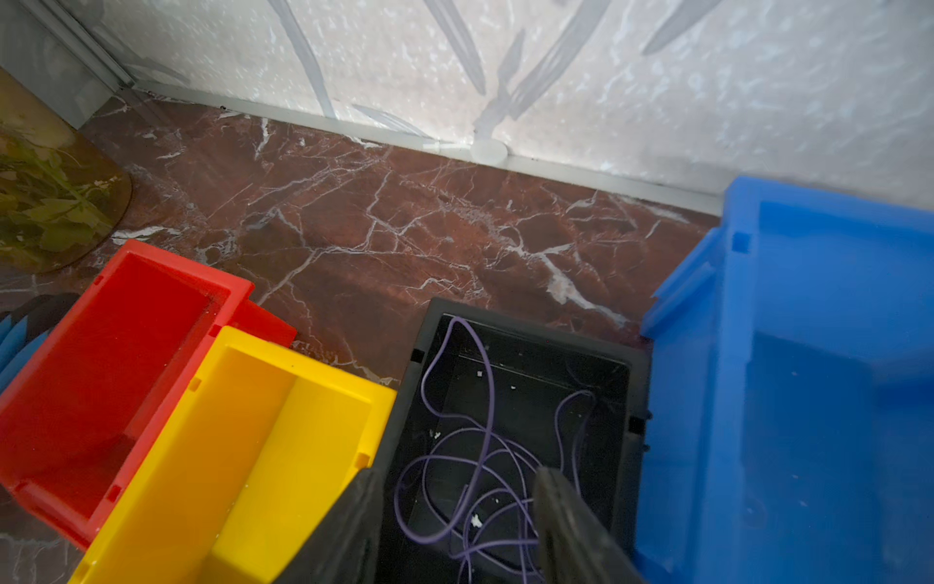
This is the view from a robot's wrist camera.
Lining my fingers up with the blue bin at (809,354) takes a sideways move of 23.9 centimeters to the right.
The along-axis distance from the fingertips to the blue bin at (809,354) works out to 12.3 centimeters.
